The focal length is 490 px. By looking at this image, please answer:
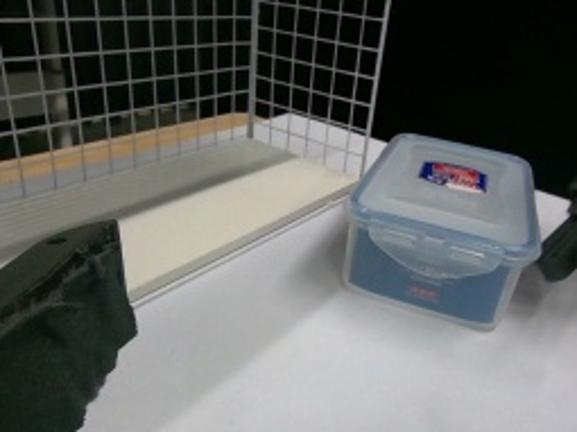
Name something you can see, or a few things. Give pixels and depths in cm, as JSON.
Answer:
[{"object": "snap-on lid", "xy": [446, 195], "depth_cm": 33.9}]

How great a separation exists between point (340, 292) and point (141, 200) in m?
0.185

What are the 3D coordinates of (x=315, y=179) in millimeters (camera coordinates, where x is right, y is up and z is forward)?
(27, 35, 481)

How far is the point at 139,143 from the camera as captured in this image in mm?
537

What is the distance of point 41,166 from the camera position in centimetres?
46.2

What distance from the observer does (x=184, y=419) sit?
0.238m

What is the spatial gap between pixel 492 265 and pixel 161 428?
0.679 ft

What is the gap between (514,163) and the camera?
1.341ft

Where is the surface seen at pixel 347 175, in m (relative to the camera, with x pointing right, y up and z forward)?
(0.061, 0.042, 0.499)

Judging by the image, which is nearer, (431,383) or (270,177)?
(431,383)

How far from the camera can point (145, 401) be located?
0.809 ft

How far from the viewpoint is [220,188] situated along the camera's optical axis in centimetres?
44.5

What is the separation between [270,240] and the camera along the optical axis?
0.401m

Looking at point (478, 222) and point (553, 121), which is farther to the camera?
point (553, 121)

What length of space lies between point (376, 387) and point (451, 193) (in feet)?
0.500

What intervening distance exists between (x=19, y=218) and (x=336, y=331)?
245 millimetres

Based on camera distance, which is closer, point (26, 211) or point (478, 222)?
point (478, 222)

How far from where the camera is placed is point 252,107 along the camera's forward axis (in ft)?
1.951
